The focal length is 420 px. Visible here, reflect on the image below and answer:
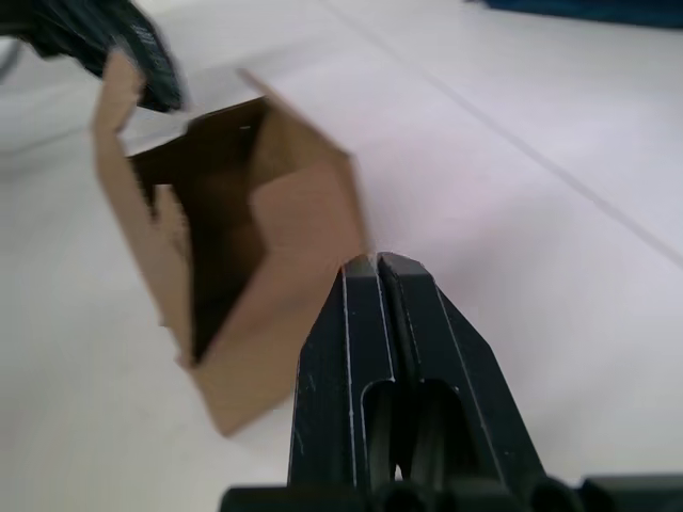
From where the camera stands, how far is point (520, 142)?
0.885 ft

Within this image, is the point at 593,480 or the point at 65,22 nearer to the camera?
the point at 593,480

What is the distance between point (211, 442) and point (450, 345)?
4.79 inches

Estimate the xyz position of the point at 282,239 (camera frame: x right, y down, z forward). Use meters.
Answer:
(-0.017, -0.004, 0.117)

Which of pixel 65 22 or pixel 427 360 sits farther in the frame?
pixel 65 22

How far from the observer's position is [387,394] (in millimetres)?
60

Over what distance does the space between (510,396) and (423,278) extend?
2.4 centimetres

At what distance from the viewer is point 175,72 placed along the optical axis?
0.537 feet

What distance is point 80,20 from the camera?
16.8 centimetres

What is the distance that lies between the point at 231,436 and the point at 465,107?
0.258 meters

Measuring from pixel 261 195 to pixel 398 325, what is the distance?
6.2 cm

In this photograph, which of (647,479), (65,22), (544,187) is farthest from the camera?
(544,187)

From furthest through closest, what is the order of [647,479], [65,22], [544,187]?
[544,187] → [65,22] → [647,479]

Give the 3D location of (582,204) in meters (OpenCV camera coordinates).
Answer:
(0.135, -0.028, 0.231)

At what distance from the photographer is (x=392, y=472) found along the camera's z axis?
61 mm

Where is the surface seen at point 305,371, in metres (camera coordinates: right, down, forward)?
(-0.005, 0.017, 0.062)

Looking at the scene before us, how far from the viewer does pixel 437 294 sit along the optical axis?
7.2 cm

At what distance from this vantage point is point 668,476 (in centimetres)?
5.0

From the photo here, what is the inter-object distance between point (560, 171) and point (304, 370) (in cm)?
24.2

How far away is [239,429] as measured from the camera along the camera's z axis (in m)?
0.154

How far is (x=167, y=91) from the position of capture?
0.529 ft

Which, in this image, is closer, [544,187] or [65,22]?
[65,22]
